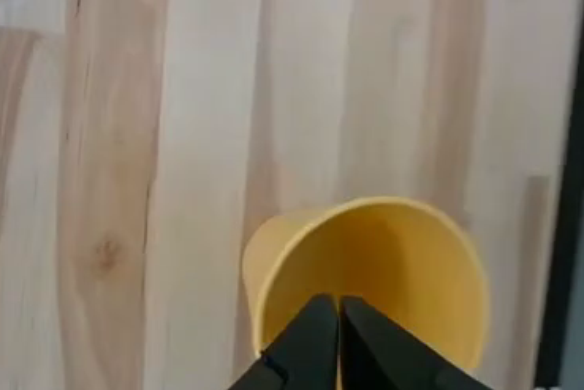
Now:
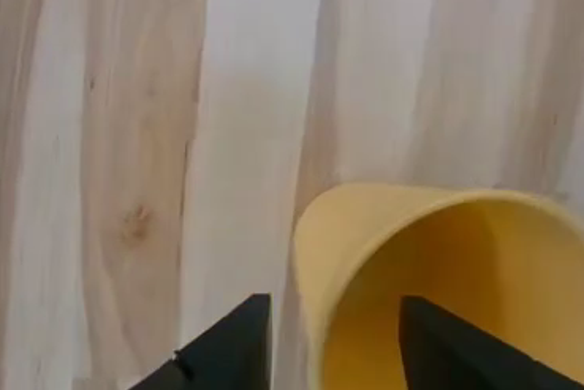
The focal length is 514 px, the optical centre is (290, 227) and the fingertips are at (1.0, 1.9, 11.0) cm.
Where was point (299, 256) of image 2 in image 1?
[247, 274]
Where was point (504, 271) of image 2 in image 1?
[409, 270]
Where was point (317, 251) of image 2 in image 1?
[260, 262]
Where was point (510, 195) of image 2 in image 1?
[395, 203]
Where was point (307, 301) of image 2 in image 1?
[253, 310]
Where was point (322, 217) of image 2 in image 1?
[264, 241]
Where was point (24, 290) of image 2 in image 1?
[5, 316]
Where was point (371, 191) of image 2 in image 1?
[301, 214]
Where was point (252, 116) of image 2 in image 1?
[203, 161]
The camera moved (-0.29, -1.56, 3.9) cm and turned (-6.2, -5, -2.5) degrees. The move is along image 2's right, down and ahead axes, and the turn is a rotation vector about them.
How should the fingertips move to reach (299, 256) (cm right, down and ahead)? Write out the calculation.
In image 1: (247, 274)
Lens distortion: small
Without the rotation = (247, 274) rotated by (6.2, 5, 2.5) degrees = (291, 217)
Parallax in y = 217 - 256 = -39 px
Pixels from centre = 217 - 227 = -10 px
Depth = (focal length · move down - pixels from centre · move ahead) / parallax = (514 · (-1.56) - (-10) · 3.9) / (-39) = (-801.84 - (-39)) / (-39) = -762.84 / (-39) = 19.6 cm
Right of the camera = (x - centre x) · depth / focal length = (299 - 290) · 19.6 / 514 = 0.3 cm
Down from the camera = (y - centre y) · depth / focal length = (256 - 227) · 19.6 / 514 = 1.1 cm
Offset = (right, down, depth) - fingertips = (0.3, 1.1, 19.6) - (1.0, 1.9, 11.0) = (-0.7, -0.8, 8.6) cm
Between the fingers? no
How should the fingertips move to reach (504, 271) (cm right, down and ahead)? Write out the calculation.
In image 1: (409, 270)
Lens distortion: small
Without the rotation = (409, 270) rotated by (6.2, 5, 2.5) degrees = (456, 221)
Parallax in y = 221 - 271 = -50 px
Pixels from centre = 221 - 227 = -6 px
Depth = (focal length · move down - pixels from centre · move ahead) / parallax = (514 · (-1.56) - (-6) · 3.9) / (-50) = (-801.84 - (-23.4)) / (-50) = -778.44 / (-50) = 15.6 cm
Right of the camera = (x - centre x) · depth / focal length = (504 - 290) · 15.6 / 514 = 6.5 cm
Down from the camera = (y - centre y) · depth / focal length = (271 - 227) · 15.6 / 514 = 1.3 cm
Offset = (right, down, depth) - fingertips = (6.5, 1.3, 15.6) - (1.0, 1.9, 11.0) = (5.5, -0.6, 4.6) cm
Between the fingers? no
